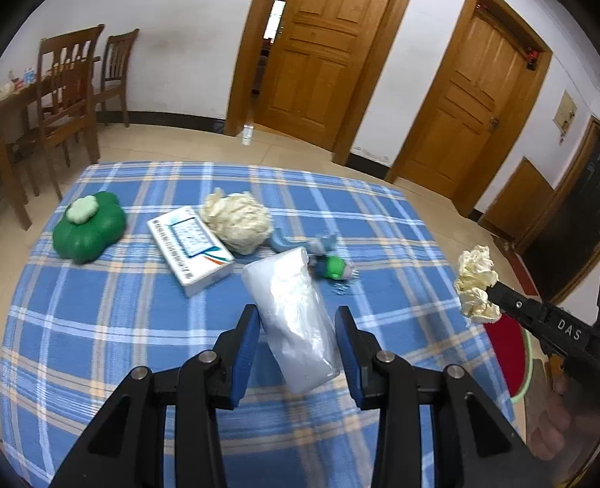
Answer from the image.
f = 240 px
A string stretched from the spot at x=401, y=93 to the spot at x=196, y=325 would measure 1.76 m.
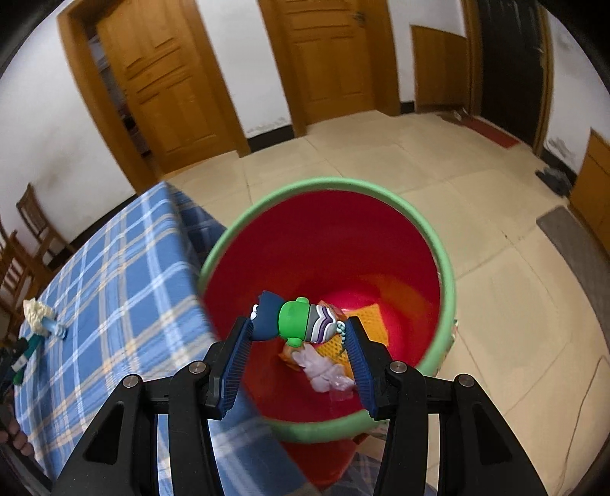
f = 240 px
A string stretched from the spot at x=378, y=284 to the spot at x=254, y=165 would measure 1.36 m.
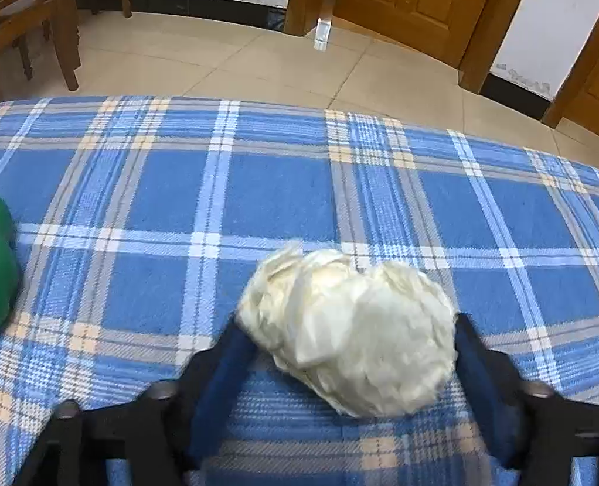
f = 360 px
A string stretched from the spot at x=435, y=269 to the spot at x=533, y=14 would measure 1.55 m.
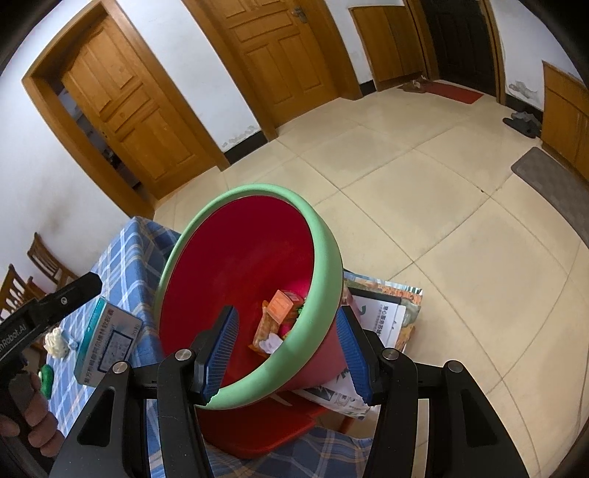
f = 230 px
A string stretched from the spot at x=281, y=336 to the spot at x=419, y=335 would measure 0.41 m.
